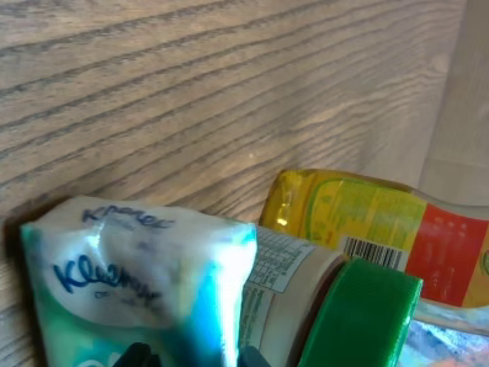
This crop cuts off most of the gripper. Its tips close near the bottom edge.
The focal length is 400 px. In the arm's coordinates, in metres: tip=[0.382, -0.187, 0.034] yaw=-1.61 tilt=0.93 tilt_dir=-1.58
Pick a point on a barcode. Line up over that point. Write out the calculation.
Barcode: at (356, 245)
Spot straight below the gripper: (187, 364)
Offset right in the image ~ 0.131 m
Offset up in the image ~ -0.022 m (measured parallel to the ground, though from here the point appears above the landing spot)
Image right, in the arm's axes = (cos(yaw), sin(yaw)) = (cos(-1.61), sin(-1.61)) = (-0.039, -0.999)
Image up, in the arm's axes = (-sin(yaw), cos(yaw)) = (0.999, -0.039)
Move = offset right * image right + offset up * image up = 0.131 * (-0.039, -0.999) + (-0.022) * (0.999, -0.039) = (-0.027, -0.130) m
Goal = tip + move = (0.382, -0.187) + (-0.027, -0.130) = (0.355, -0.317) m
Distance to move = sqrt((-0.027)**2 + (-0.130)**2) = 0.133 m
Lined up already (within 0.02 m)? 0.133 >= 0.02, so no
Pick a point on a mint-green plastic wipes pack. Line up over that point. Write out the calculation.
Mint-green plastic wipes pack: at (139, 266)
Spot straight below the gripper: (187, 364)
Offset right in the image ~ -0.004 m
Offset up in the image ~ 0.025 m
Image right, in the arm's axes = (cos(yaw), sin(yaw)) = (cos(-1.61), sin(-1.61)) = (-0.039, -0.999)
Image up, in the arm's axes = (-sin(yaw), cos(yaw)) = (0.999, -0.039)
Move = offset right * image right + offset up * image up = -0.004 * (-0.039, -0.999) + 0.025 * (0.999, -0.039) = (0.025, 0.003) m
Goal = tip + move = (0.382, -0.187) + (0.025, 0.003) = (0.407, -0.184) m
Distance to move = sqrt(0.025**2 + 0.003**2) = 0.025 m
Lined up already (within 0.02 m)? 0.025 >= 0.02, so no
